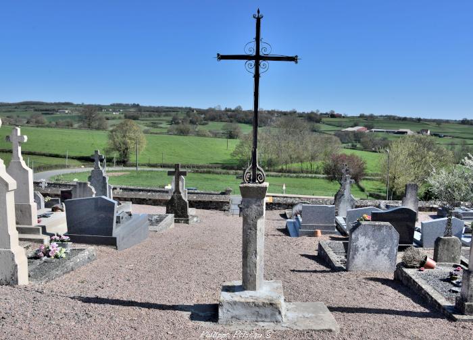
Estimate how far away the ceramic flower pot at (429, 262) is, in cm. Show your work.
Edge pixels: (420, 267), (435, 267)
Physical size ≈ 35.5 cm
Apparent size = 435 - 420 = 15 px
Focal length ≈ 400 px
Depth = focal length · physical size / apparent size = 400 · 35.5 / 15 = 946.7 cm
